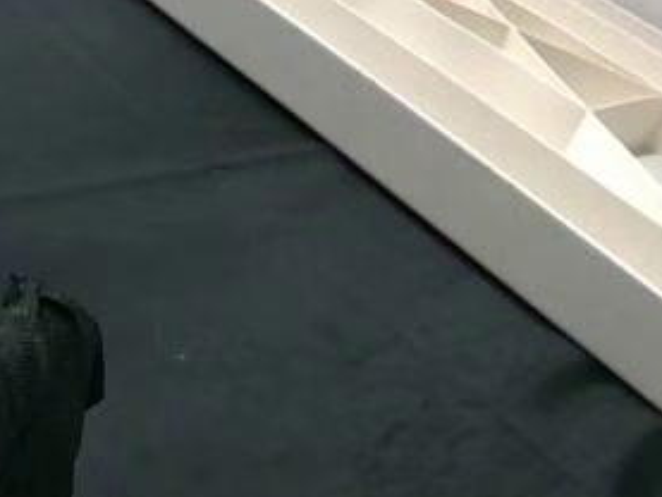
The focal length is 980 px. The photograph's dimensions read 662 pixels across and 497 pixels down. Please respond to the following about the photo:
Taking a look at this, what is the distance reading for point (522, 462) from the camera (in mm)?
308

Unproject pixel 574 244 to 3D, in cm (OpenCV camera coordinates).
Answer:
(9.3, -0.1, 36.8)

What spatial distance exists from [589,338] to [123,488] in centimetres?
19.7

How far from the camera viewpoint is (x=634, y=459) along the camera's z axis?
33.1cm

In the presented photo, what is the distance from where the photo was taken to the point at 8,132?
0.35 meters

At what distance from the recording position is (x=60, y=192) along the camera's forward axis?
33.5 centimetres

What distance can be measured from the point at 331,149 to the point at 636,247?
14.2 centimetres

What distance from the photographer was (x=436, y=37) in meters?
0.52

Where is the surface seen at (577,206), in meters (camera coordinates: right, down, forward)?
(0.101, -0.017, 0.393)

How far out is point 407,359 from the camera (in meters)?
0.33

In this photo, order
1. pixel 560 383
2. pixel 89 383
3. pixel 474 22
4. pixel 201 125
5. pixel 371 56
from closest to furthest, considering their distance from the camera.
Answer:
pixel 89 383, pixel 560 383, pixel 201 125, pixel 371 56, pixel 474 22

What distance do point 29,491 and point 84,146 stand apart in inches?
11.59

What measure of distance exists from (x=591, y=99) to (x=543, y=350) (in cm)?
23.1

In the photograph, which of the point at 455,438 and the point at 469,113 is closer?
the point at 455,438

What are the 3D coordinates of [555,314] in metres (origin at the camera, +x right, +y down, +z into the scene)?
(0.088, 0.026, 0.377)

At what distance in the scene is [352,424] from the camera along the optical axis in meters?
0.29

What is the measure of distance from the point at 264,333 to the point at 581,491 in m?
0.11

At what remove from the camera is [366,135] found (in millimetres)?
426

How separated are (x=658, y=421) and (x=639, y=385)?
14 millimetres

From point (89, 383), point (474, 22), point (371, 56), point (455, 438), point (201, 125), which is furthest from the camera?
point (474, 22)

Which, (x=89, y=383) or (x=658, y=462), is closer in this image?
(x=89, y=383)

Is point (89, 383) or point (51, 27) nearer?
point (89, 383)

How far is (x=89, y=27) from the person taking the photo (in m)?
0.45
